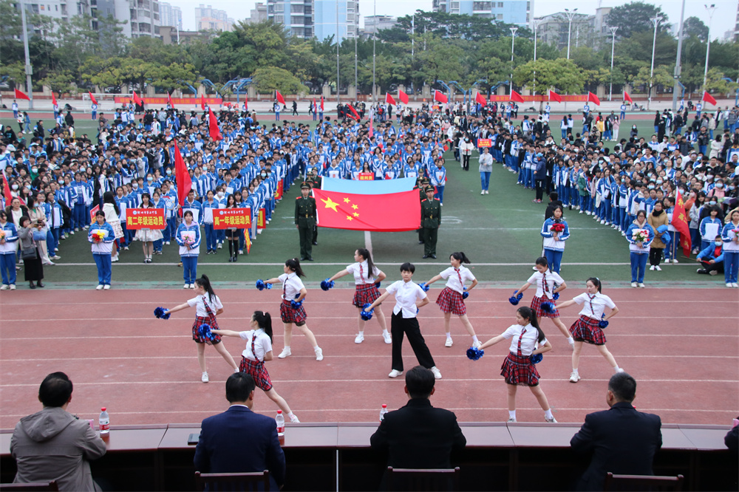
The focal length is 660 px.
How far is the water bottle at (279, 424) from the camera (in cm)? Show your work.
Edges: (278, 409), (282, 435)
Real span ≈ 20.1 cm
Span in the image = √((282 − 278)² + (435 − 409)²) = 26 px
Depth = focal length × real span / span in the image = 660 × 20.1 / 26 = 510.2 cm
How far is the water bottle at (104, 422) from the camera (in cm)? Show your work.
Edges: (104, 407), (104, 434)
Real span ≈ 21.8 cm
Span in the image = 434 − 407 = 27 px
Depth = focal length × real span / span in the image = 660 × 21.8 / 27 = 532.9 cm
